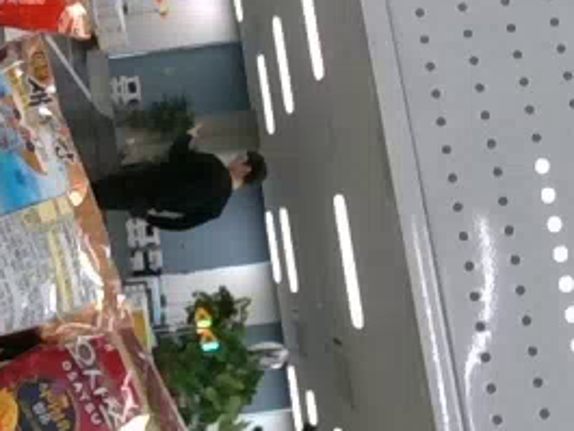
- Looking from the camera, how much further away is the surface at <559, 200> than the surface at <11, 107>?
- 6.9cm.
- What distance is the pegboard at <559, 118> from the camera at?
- 50.4cm.
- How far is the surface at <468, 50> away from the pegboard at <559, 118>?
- 6.1cm.
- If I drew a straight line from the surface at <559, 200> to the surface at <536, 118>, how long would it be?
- 4.7cm.
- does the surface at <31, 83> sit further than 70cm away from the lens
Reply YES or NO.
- NO.
